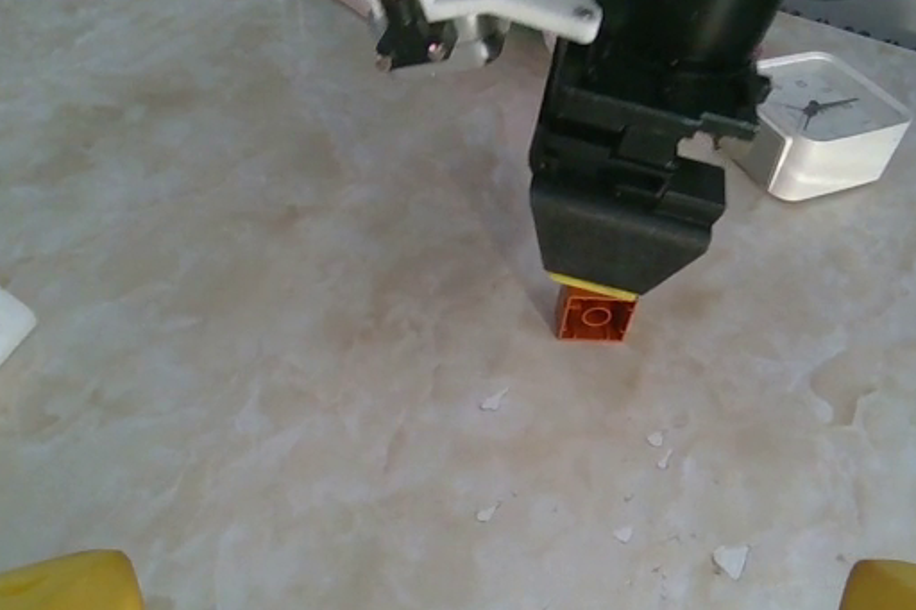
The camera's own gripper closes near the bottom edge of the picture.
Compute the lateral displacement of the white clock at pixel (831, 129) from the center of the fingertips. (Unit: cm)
19.2 centimetres right.
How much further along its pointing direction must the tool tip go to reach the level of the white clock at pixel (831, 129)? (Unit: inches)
13.2 inches.
